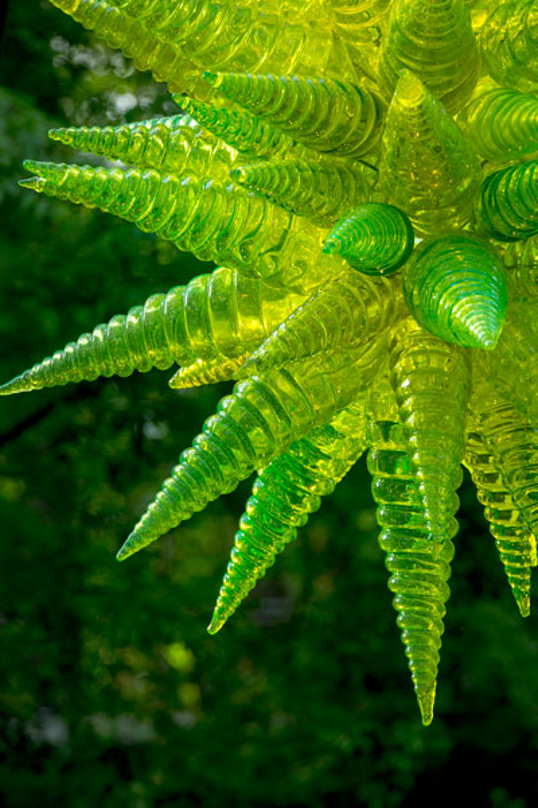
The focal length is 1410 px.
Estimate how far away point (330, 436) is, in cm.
220.0
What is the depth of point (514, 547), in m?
2.256
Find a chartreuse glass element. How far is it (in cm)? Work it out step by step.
Location: (409, 546)
Endpoints: (382, 381), (431, 721)
Span in pixels = √((431 - 382)² + (721 - 381)²) = 344 px
Actual span ≈ 50.0 cm
Depth = focal length × actual span / span in pixels = 1410 × 50.0 / 344 = 204.9 cm
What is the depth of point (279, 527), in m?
2.177
